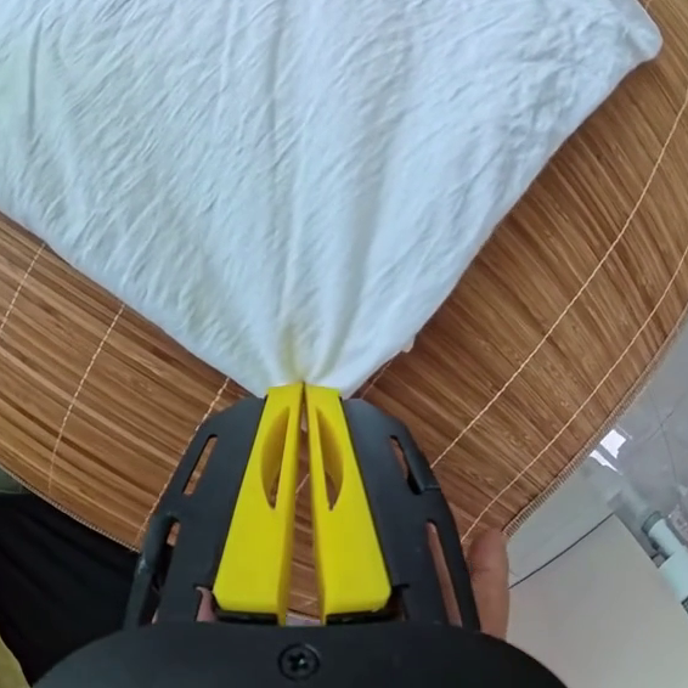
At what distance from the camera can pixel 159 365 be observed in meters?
0.158

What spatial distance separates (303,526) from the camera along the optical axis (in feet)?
0.620

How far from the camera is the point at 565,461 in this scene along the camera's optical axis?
223 millimetres

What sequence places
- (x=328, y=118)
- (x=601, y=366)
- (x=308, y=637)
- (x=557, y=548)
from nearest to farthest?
1. (x=308, y=637)
2. (x=328, y=118)
3. (x=601, y=366)
4. (x=557, y=548)

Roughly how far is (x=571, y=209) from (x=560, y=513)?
56.01 inches

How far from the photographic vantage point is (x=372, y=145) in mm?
139

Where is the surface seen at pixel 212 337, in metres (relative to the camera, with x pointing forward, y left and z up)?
(0.150, 0.061, 0.005)

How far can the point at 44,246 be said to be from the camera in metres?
0.134

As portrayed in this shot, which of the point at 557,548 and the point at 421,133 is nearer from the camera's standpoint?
the point at 421,133

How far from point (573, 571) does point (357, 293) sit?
173.6cm

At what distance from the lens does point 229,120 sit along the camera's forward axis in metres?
0.133

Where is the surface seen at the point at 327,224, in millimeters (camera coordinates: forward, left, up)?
(145, 6, 52)

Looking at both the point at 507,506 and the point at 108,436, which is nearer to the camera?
the point at 108,436

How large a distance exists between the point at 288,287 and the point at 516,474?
0.666 feet

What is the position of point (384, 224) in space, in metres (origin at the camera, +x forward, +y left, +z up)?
(0.148, -0.018, 0.053)

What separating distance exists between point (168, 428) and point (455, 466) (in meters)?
0.179

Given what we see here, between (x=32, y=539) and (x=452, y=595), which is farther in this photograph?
(x=32, y=539)

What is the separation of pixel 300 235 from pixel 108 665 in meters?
0.154

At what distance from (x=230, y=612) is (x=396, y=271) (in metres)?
0.142

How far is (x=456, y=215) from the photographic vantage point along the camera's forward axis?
0.150m

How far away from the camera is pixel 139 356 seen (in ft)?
0.509

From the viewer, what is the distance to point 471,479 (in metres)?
0.212

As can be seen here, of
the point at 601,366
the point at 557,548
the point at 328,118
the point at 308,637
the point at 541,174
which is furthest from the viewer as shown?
the point at 557,548
